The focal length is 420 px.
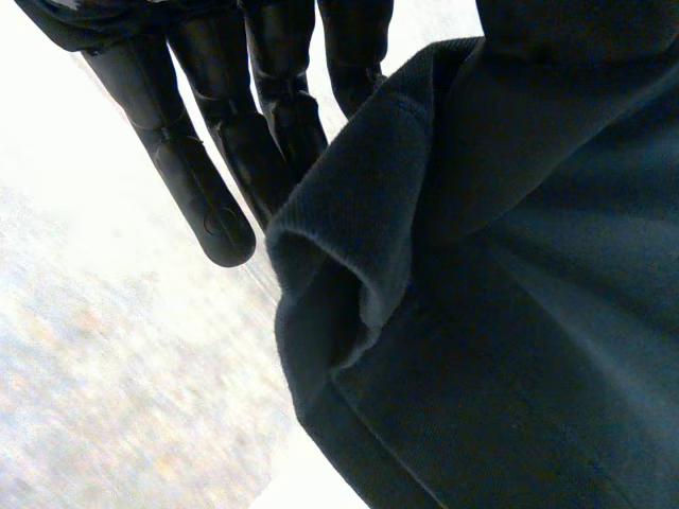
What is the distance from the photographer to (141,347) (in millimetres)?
650

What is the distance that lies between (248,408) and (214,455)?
0.089 metres

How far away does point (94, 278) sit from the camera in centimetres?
63.3

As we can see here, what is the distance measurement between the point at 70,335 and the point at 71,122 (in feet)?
1.067

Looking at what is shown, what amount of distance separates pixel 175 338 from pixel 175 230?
0.578 ft

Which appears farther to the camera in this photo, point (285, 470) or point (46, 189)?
point (285, 470)

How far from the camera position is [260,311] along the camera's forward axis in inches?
28.55

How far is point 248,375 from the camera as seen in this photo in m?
0.711

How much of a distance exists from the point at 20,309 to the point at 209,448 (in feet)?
1.157

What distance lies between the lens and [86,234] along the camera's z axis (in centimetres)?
63.3

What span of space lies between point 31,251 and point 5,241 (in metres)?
0.034

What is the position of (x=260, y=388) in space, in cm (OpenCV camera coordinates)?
(-13.8, 22.5, 71.6)

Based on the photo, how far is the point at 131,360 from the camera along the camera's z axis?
64.4 centimetres

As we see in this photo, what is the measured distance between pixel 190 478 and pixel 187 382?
0.154 metres

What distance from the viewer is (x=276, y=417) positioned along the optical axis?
72.3 centimetres

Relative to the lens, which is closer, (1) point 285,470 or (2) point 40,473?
(2) point 40,473

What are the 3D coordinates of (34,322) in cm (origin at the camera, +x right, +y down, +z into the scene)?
(-44.5, 9.4, 60.0)

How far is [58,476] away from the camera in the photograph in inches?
23.59

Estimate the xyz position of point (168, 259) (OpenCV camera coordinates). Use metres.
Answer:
(-0.280, 0.002, 0.674)

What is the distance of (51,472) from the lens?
0.596 m
